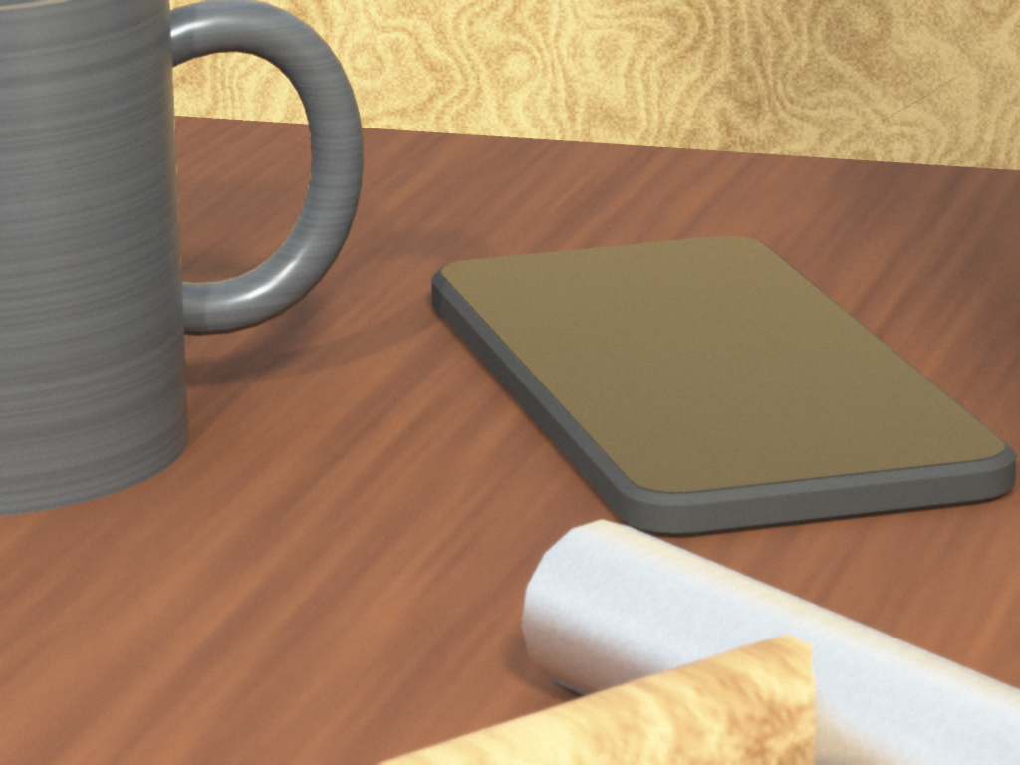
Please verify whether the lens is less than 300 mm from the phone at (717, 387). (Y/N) N
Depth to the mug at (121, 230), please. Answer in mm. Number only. 710
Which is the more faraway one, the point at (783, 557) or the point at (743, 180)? point at (743, 180)
